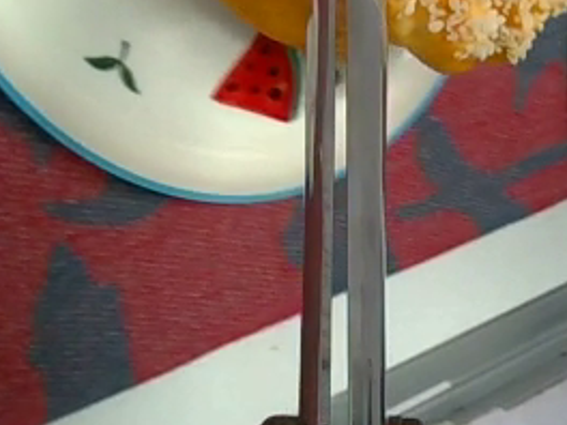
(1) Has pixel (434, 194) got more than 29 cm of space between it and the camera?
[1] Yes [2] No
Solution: [1]
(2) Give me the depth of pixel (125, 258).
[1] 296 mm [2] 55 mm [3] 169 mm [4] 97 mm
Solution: [1]
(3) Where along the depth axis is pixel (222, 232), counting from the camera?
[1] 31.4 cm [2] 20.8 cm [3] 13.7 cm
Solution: [1]
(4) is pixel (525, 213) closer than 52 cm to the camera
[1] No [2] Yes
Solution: [2]
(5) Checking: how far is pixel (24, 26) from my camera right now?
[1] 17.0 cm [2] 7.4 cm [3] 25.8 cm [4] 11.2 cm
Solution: [3]
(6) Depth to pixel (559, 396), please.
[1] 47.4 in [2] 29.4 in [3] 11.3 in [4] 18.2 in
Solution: [4]
